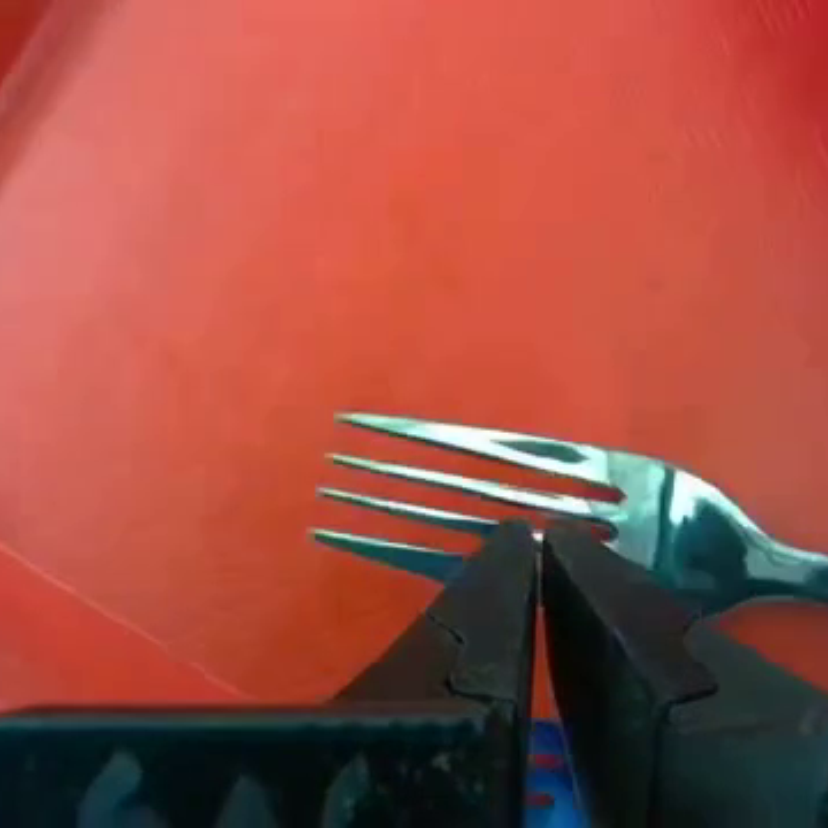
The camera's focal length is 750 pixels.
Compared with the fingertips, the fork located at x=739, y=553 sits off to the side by 1.4 inches to the right.
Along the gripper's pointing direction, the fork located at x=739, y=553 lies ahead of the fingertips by 0.7 inches.
